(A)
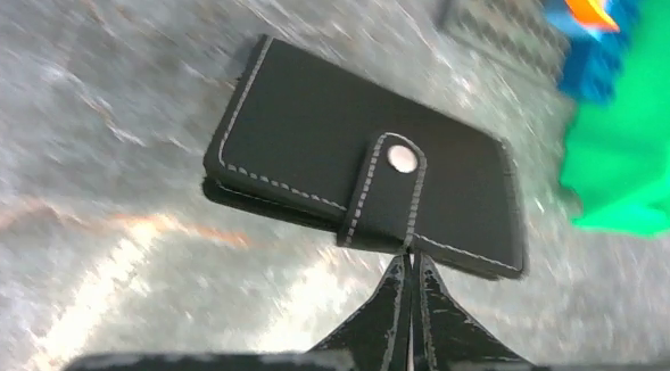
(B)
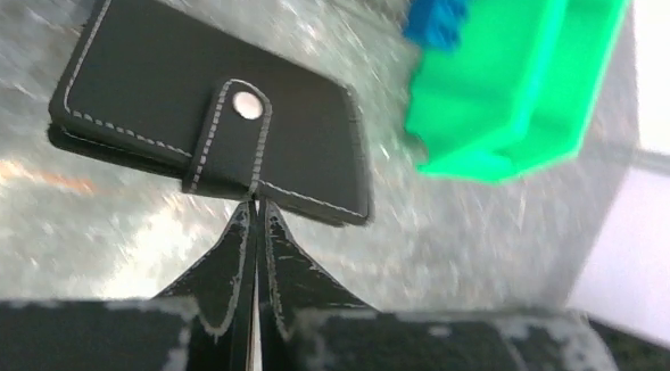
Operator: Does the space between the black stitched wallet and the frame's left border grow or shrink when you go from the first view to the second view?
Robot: shrink
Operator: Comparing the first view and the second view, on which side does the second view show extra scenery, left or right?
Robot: right
